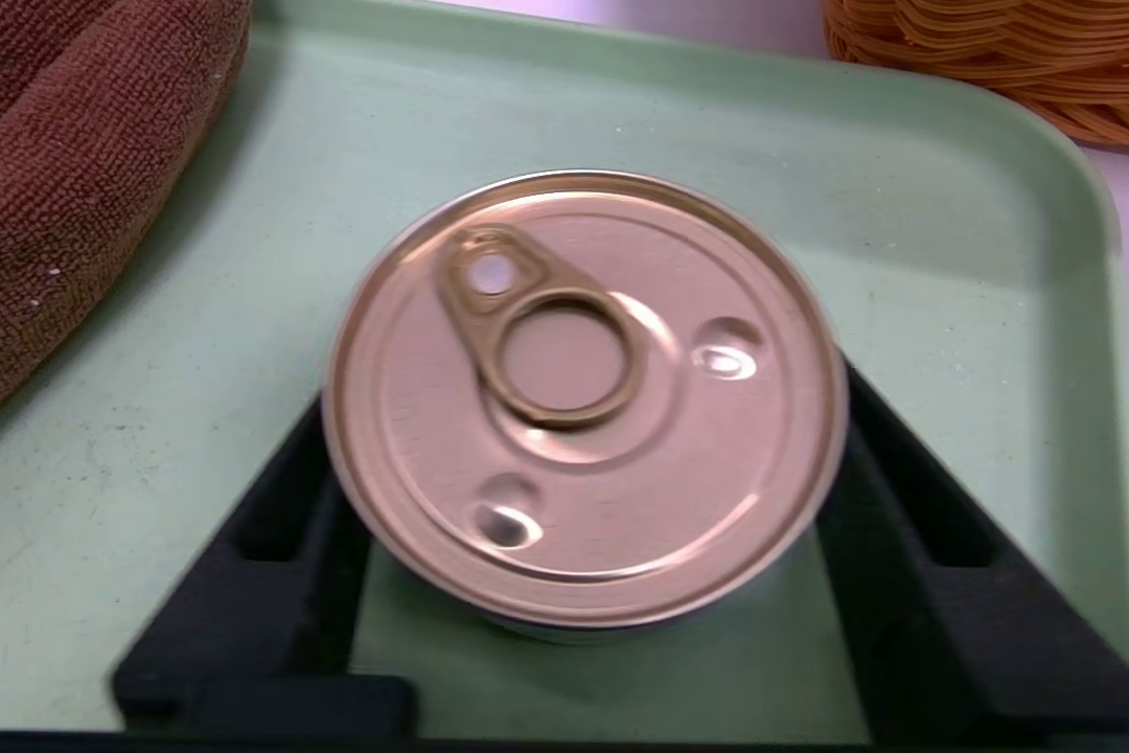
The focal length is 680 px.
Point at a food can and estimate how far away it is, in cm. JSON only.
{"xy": [583, 406], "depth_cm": 8.4}
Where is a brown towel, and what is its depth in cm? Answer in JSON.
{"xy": [35, 103], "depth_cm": 10.7}
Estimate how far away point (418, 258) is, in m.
0.10
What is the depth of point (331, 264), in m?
0.15
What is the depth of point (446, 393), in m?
0.09
